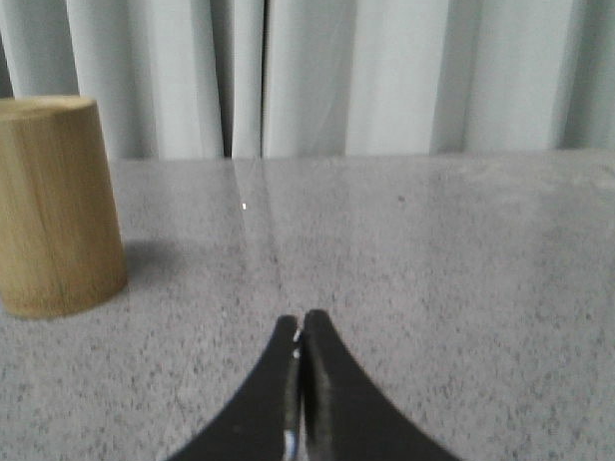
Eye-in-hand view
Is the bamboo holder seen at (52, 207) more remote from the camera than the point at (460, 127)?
no
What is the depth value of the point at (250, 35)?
62.0 centimeters
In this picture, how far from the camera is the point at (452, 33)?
63.2 centimeters
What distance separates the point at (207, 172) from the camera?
61.4 centimeters
